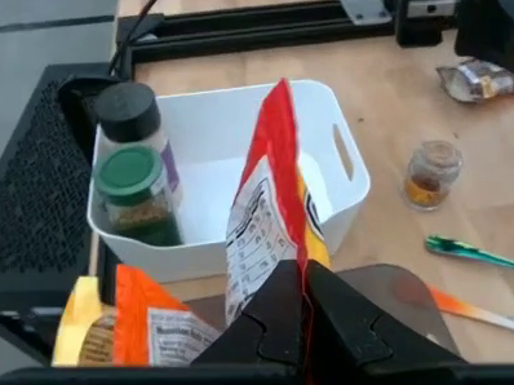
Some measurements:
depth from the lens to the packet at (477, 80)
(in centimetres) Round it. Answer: 44 centimetres
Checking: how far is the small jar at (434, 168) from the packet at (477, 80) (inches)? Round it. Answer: 7 inches
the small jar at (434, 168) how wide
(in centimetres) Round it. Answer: 4 centimetres
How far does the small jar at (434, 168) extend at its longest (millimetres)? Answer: 61 millimetres
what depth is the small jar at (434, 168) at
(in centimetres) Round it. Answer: 34 centimetres
